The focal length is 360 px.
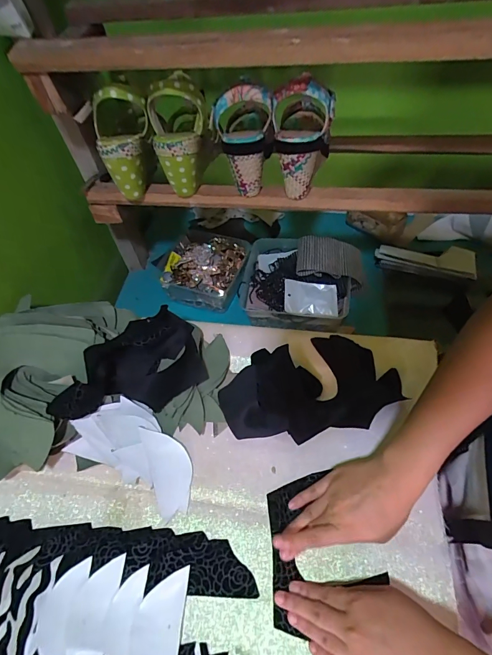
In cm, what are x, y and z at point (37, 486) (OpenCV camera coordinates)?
(-25.5, 19.5, 44.0)

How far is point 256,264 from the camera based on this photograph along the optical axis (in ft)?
2.45

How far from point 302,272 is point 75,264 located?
18.42 inches

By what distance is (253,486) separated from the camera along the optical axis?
426mm

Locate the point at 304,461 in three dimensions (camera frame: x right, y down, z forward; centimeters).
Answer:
(7.1, 16.5, 43.9)

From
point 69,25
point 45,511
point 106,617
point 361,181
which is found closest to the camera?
point 106,617

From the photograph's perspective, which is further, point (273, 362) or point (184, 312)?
point (184, 312)

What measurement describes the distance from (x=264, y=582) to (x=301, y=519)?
7.2 cm

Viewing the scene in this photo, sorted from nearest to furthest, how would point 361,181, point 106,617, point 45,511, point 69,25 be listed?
point 106,617 → point 45,511 → point 69,25 → point 361,181

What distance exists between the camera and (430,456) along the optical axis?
0.34 metres

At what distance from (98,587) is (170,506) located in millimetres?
101

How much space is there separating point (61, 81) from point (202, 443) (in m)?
0.53

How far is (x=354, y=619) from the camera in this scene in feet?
1.01

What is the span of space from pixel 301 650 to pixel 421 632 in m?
0.12

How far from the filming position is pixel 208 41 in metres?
0.39

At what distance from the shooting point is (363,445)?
1.444ft

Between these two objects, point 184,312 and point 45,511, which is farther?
point 184,312

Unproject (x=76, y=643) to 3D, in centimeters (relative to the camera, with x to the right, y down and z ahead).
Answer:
(-16.2, 30.4, 34.4)

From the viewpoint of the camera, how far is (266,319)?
67.5 centimetres

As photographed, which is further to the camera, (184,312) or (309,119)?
(184,312)

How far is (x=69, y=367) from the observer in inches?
18.58

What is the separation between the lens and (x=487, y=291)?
723mm

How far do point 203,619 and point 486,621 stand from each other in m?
0.30
